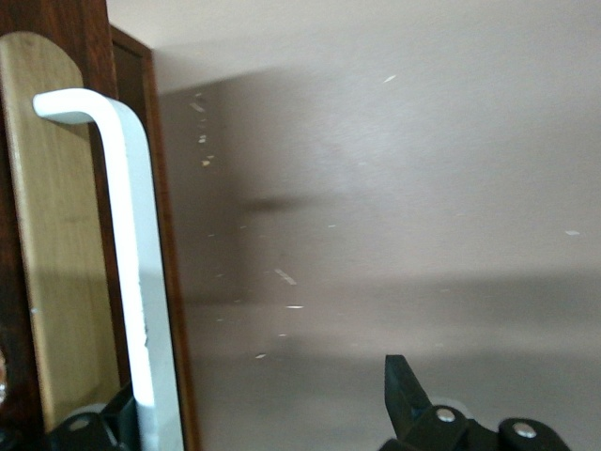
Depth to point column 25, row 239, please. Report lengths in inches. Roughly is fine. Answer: 4in
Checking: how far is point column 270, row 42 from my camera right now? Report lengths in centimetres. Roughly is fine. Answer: 25cm
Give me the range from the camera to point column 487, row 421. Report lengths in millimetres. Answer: 231mm
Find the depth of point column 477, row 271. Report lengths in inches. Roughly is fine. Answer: 9in
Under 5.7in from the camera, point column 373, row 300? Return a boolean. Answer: false
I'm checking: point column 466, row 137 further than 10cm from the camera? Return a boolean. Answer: true
